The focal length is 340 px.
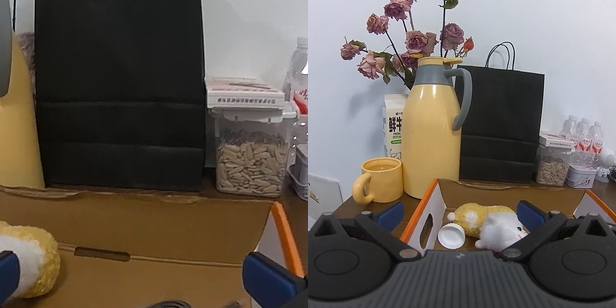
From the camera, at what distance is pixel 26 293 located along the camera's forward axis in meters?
0.24

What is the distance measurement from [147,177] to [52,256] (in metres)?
0.25

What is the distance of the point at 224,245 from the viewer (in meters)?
0.30

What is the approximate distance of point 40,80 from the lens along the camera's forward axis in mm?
495

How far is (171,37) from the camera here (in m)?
0.43

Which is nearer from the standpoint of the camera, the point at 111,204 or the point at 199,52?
the point at 111,204

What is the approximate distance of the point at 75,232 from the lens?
1.086 ft

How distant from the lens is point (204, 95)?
0.45m

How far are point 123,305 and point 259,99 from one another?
11.03 inches

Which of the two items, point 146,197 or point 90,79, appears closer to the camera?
point 146,197

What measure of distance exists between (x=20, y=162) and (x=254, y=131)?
0.995ft

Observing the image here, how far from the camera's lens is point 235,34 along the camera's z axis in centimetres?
52.7

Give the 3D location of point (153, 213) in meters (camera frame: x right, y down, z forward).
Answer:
(-0.001, 0.054, 0.307)

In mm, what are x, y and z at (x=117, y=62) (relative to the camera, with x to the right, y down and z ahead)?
(-50, -129, 466)

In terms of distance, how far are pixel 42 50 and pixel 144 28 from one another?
0.16 metres

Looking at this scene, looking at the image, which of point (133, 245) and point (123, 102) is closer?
point (133, 245)

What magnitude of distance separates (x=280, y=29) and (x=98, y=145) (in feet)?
1.14

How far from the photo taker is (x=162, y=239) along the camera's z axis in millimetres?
314

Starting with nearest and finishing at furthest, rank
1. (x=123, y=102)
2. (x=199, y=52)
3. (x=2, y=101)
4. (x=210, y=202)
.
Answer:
1. (x=210, y=202)
2. (x=2, y=101)
3. (x=199, y=52)
4. (x=123, y=102)

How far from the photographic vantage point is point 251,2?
1.657ft

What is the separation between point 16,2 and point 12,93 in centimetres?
29.7

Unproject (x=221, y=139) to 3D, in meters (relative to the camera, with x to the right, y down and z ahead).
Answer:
(0.091, -0.020, 0.457)

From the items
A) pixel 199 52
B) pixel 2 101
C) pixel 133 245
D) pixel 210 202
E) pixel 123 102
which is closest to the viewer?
pixel 210 202
